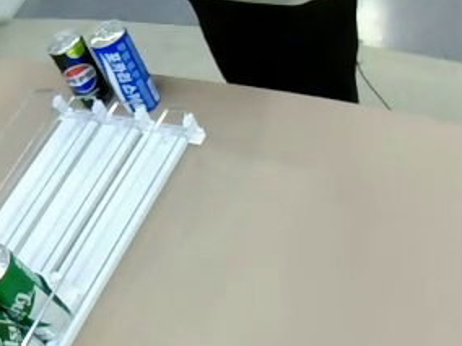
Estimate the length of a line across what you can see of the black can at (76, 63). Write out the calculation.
True span: about 11.3 cm
Endpoints: (58, 33), (99, 100)
Span in the image = sqrt((99 - 58)^2 + (100 - 33)^2) = 79 px
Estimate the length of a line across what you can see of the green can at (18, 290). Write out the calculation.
True span: about 4.7 cm
Endpoints: (3, 309), (33, 273)
Span in the image = sqrt((33 - 3)^2 + (309 - 273)^2) = 47 px
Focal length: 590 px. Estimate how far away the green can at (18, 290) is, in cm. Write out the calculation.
Depth = focal length * true span / span in the image = 590 * 4.7 / 47 = 59.0 cm
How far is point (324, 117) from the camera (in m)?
0.687
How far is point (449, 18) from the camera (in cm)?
186.8
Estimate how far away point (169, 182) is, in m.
0.722
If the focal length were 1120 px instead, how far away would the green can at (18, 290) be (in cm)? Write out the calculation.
Depth = focal length * true span / span in the image = 1120 * 4.7 / 47 = 112.0 cm
